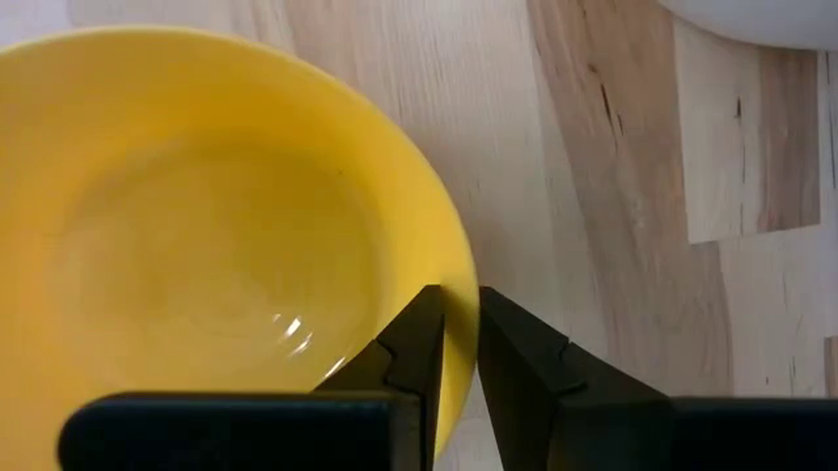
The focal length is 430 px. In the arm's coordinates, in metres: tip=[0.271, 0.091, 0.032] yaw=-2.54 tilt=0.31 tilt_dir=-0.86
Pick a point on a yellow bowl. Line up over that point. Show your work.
Yellow bowl: pixel (197, 236)
Spot straight below the gripper: (456, 290)
Gap right in the image ≈ -0.080 m
Gap up in the image ≈ 0.020 m
Image right, in the arm's axes = (cos(yaw), sin(yaw)) = (cos(-2.54), sin(-2.54)) = (-0.824, -0.566)
Image up, in the arm's axes = (-sin(yaw), cos(yaw)) = (0.566, -0.824)
Move = gap right · image right + gap up · image up = -0.080 · (-0.824, -0.566) + 0.020 · (0.566, -0.824) = (0.077, 0.029) m
Target = tip + move = (0.271, 0.091) + (0.077, 0.029) = (0.348, 0.120) m
Distance to move = √(0.077² + 0.029²) = 0.082 m
Lined up before moving (within 0.02 m)? 0.082 ≥ 0.02, so no
